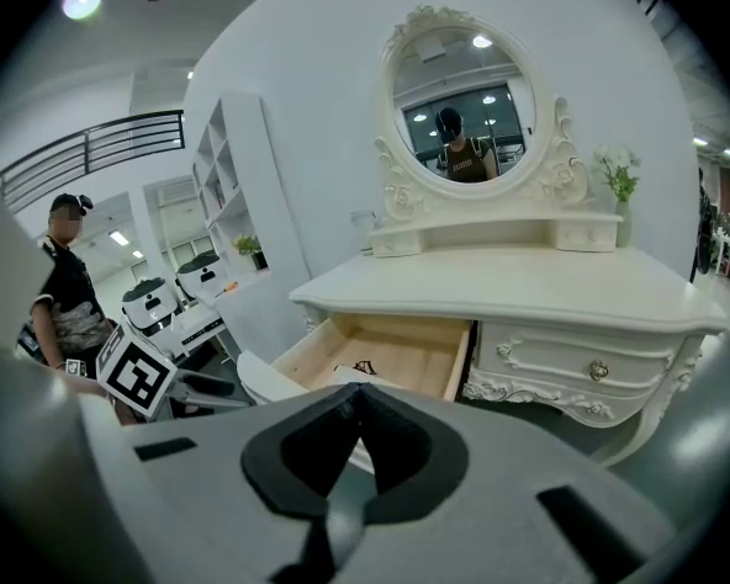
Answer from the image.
the open drawer at column 387, row 351 depth (cm): 40.3
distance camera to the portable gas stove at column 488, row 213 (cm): not found
pixel column 375, row 163 compared to pixel column 218, row 341, nearer: pixel column 375, row 163
